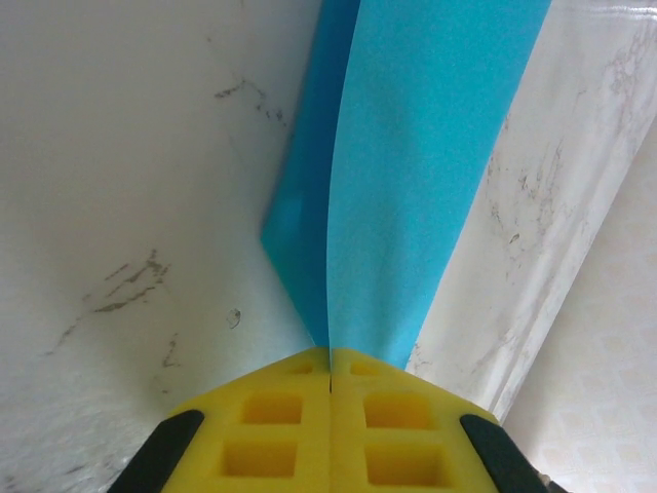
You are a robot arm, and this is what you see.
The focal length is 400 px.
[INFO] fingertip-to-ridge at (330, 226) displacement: 0.0 inches left, 1.1 inches up and 0.8 inches forward.
